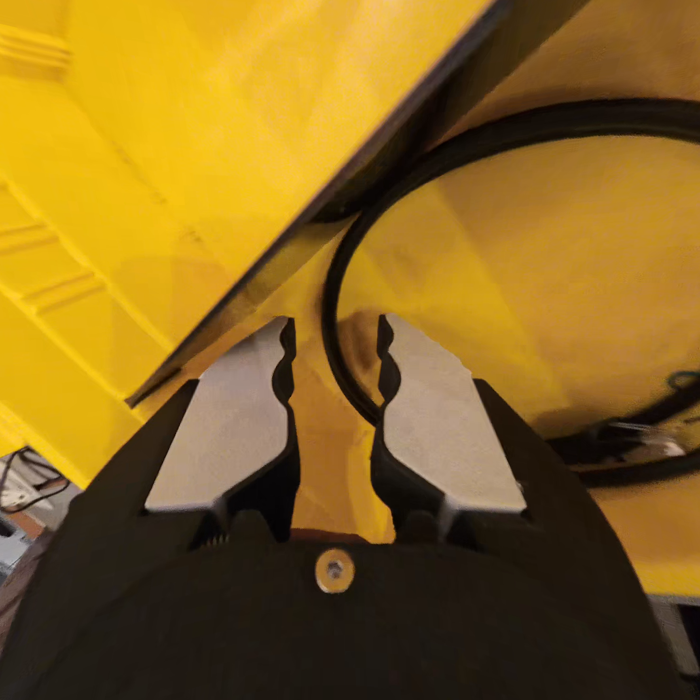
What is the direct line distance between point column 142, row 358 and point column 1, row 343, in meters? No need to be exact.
Taking depth into account, point column 142, row 358 and point column 1, row 343 are 0.04 m apart.

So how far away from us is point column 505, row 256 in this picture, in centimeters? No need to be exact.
The distance between the lens and point column 505, row 256 is 12 cm.

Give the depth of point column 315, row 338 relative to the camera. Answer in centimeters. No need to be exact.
From where the picture was taken, point column 315, row 338 is about 17 cm away.

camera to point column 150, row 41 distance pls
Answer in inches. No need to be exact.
Relative to the camera, point column 150, row 41 sits at a depth of 5 in.

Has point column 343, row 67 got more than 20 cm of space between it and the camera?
No

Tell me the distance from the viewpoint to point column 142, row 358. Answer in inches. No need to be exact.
From the viewpoint of this photo, point column 142, row 358 is 5 in away.

